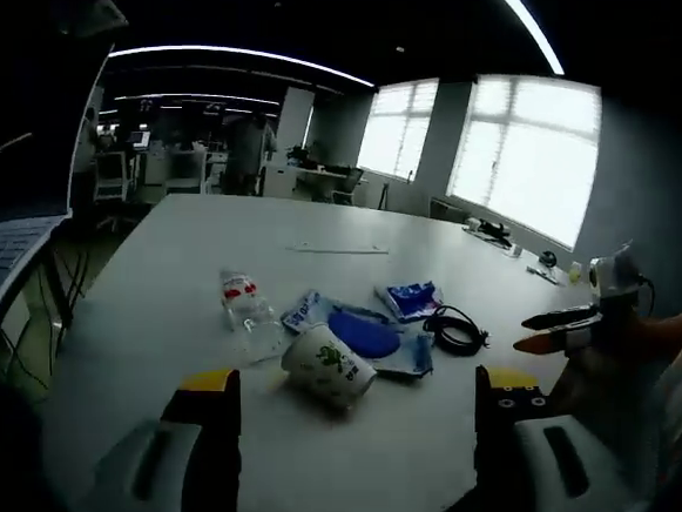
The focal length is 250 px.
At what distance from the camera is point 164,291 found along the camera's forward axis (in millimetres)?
331

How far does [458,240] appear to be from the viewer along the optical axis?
118.1 centimetres

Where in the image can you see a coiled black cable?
(454, 330)

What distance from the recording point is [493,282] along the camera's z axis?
2.300 feet

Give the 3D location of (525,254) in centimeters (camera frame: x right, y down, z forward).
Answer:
(129.2, -2.0, 139.0)

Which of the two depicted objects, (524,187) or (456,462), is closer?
(456,462)

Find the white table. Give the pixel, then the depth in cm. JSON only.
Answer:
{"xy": [175, 253], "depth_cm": 44.8}

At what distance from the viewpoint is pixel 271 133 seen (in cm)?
261.3

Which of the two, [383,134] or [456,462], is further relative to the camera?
[383,134]

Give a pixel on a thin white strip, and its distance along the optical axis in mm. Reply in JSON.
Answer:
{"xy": [337, 249], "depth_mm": 664}

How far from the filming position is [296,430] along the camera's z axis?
0.193 m

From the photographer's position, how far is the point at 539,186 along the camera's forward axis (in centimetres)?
183.4

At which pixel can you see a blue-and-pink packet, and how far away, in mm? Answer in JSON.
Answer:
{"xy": [412, 297], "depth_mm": 452}

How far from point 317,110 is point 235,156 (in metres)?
4.475

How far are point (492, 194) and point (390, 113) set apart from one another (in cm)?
266.6

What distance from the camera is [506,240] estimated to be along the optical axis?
1.485m

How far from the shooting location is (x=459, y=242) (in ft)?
3.673

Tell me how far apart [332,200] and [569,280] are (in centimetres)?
287.6

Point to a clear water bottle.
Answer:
[248, 311]

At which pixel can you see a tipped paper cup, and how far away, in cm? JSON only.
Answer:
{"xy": [328, 364], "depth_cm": 22.0}

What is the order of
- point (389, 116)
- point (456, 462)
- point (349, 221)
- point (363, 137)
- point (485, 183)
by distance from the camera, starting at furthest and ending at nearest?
point (363, 137) → point (389, 116) → point (485, 183) → point (349, 221) → point (456, 462)

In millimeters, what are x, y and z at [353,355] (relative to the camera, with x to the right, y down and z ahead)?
(12, 102, 239)

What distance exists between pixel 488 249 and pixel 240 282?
1285 mm
